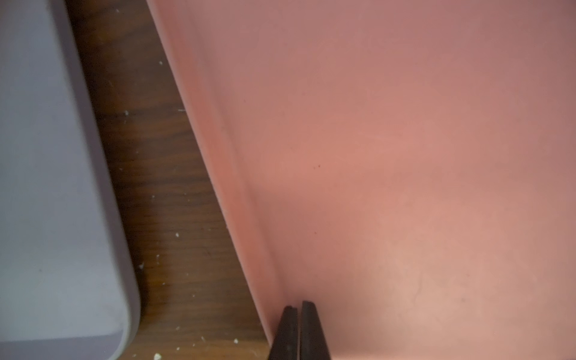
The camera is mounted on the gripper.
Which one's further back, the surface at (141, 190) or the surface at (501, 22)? The surface at (141, 190) is more distant.
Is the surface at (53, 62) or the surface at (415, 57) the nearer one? The surface at (415, 57), I think.
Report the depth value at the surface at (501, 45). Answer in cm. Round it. 8 centimetres.
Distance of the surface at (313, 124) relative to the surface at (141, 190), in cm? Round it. I'd say 9 centimetres.
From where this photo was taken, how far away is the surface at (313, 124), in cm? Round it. Around 9 centimetres.
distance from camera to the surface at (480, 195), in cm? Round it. Roughly 8 centimetres.
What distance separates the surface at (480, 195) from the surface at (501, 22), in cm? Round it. Around 6 centimetres.
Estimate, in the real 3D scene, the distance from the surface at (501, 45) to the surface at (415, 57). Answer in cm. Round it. 3 centimetres
